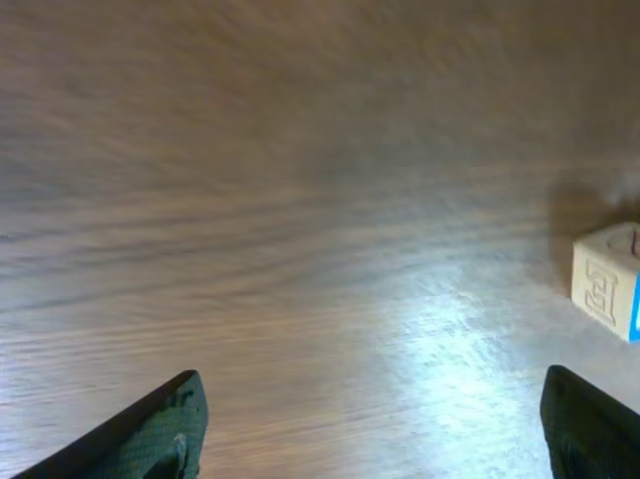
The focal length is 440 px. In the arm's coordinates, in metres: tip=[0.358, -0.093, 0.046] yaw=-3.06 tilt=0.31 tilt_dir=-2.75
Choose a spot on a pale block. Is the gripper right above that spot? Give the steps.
Pale block: pixel (635, 288)
Going straight down, the gripper lands at: (324, 279)
Gap right in the picture ≈ 0.102 m
Gap up in the picture ≈ -0.003 m
Picture right, in the arm's axes = (cos(yaw), sin(yaw)) = (cos(-3.06), sin(-3.06)) = (-0.997, -0.082)
Picture up, in the arm's axes = (-sin(yaw), cos(yaw)) = (0.082, -0.997)
Move = gap right * picture right + gap up * picture up = 0.102 * (-0.997, -0.082) + (-0.003) * (0.082, -0.997) = (-0.102, -0.005) m
Goal = tip + move = (0.358, -0.093) + (-0.102, -0.005) = (0.256, -0.098) m
Length of the move = sqrt((-0.102)^2 + (-0.005)^2) = 0.102 m
Lined up (within 0.02 m)? 0.102 >= 0.02, so no
